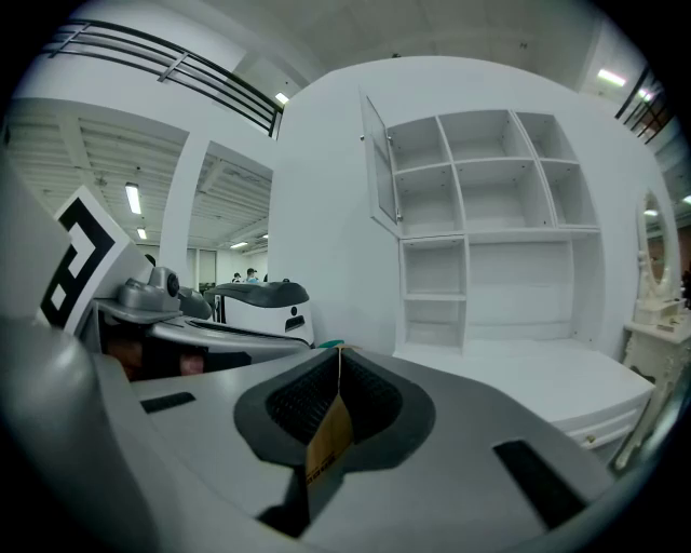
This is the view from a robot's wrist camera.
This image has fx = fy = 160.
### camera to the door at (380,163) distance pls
0.54m.

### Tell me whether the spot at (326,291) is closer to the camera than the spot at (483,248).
No.

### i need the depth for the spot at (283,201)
1.48m.

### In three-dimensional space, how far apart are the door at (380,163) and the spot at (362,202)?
0.50m.

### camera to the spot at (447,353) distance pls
0.59m.

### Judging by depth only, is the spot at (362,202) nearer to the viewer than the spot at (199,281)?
Yes.

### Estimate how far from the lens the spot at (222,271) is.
5.24m.

